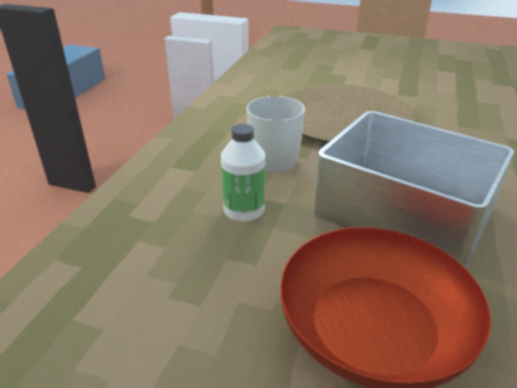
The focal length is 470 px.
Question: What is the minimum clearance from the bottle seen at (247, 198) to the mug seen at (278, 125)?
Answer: 7.1 cm

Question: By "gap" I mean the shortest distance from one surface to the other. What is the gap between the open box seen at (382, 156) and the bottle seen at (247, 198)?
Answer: 7.3 cm

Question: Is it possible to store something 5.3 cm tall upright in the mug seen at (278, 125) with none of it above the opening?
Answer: yes

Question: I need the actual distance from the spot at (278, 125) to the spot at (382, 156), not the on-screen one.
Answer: 18.2 cm

